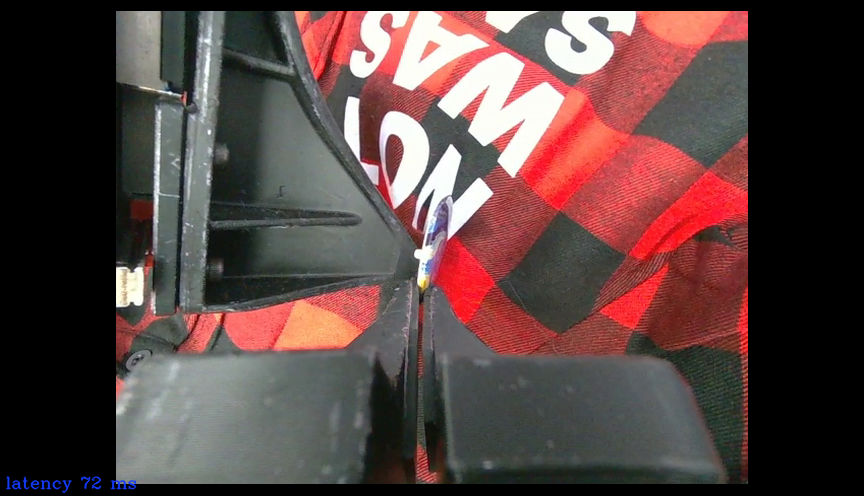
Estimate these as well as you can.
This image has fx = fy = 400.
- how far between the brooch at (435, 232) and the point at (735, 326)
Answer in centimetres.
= 9.2
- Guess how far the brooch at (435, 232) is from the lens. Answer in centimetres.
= 14.3
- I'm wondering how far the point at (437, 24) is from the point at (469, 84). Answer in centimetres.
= 3.1
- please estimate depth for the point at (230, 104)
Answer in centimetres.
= 9.7
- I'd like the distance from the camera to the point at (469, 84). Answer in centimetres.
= 15.8
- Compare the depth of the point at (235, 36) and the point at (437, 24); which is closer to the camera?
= point at (235, 36)
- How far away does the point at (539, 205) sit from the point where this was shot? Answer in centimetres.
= 15.6
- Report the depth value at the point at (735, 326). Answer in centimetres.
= 10.6
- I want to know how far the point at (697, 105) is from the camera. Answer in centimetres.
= 13.4
